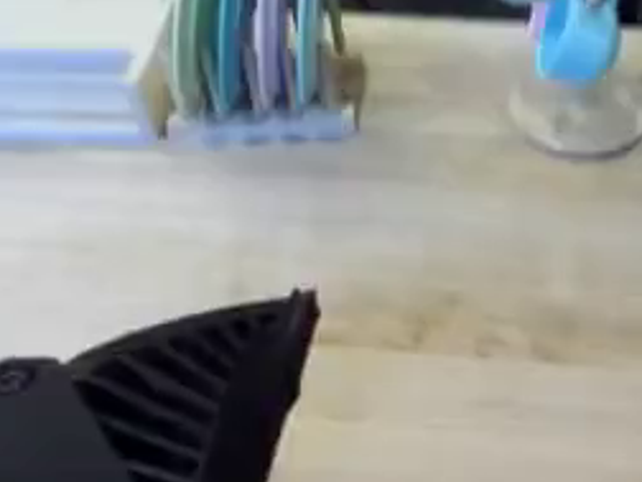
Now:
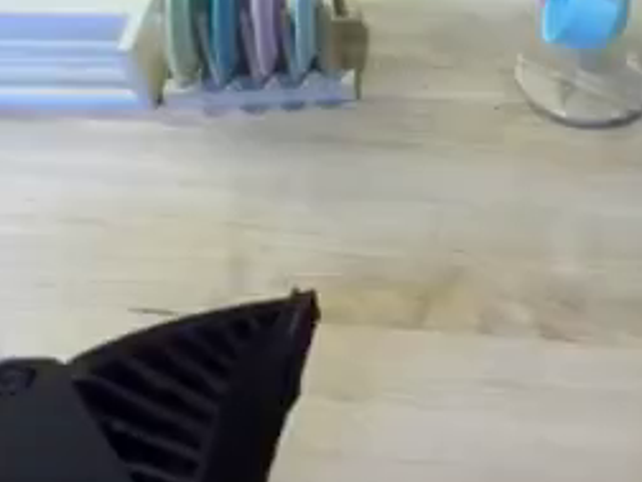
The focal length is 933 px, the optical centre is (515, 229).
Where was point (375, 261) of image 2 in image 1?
[374, 286]
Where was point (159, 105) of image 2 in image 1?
[162, 138]
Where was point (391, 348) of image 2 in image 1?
[389, 370]
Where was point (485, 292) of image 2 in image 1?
[481, 315]
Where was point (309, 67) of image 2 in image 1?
[310, 101]
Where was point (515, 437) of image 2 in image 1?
[512, 456]
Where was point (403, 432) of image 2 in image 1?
[401, 451]
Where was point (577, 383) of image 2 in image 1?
[572, 404]
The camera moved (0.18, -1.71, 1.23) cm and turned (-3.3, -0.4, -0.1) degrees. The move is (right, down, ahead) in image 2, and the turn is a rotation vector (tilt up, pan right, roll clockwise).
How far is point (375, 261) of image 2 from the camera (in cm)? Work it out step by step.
In image 1: (374, 286)
Lens distortion: small
With the camera's turn undone = (374, 286) rotated by (3.3, 0.4, 0.1) degrees = (381, 232)
Parallax in y = 232 - 261 = -29 px
Pixels from centre = 232 - 229 = 3 px
Depth = (focal length · move down - pixels from centre · move ahead) / parallax = (933 · (-1.71) - 3 · 1.23) / (-29) = (-1595.43 - 3.69) / (-29) = -1599.12 / (-29) = 55.1 cm
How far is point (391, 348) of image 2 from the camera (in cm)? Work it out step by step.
In image 1: (389, 370)
Lens distortion: small
With the camera's turn undone = (389, 370) rotated by (3.3, 0.4, 0.1) degrees = (396, 315)
Parallax in y = 315 - 348 = -33 px
Pixels from centre = 315 - 229 = 86 px
Depth = (focal length · move down - pixels from centre · move ahead) / parallax = (933 · (-1.71) - 86 · 1.23) / (-33) = (-1595.43 - 105.78) / (-33) = -1701.21 / (-33) = 51.6 cm
